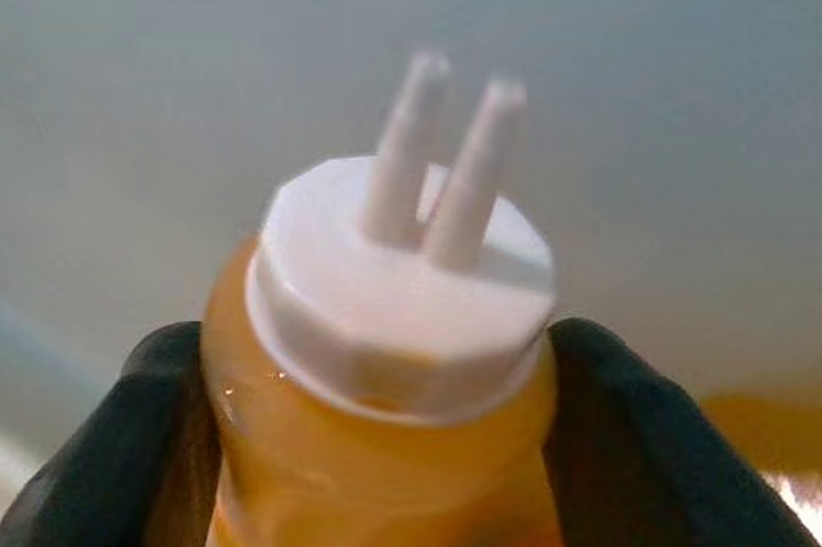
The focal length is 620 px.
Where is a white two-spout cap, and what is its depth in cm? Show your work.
Pixel: (400, 289)
Edges: (276, 194), (553, 286)
Apparent size = √((553 − 276)² + (286 − 194)²) = 292 px
Physical size ≈ 3.3 cm
Depth = focal length × physical size ÷ apparent size = 620 × 3.3 ÷ 292 = 7.0 cm
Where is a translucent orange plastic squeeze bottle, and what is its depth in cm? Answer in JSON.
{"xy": [380, 371], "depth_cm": 6.4}
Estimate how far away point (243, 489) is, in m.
0.077
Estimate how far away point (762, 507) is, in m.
0.061
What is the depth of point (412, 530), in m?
0.074
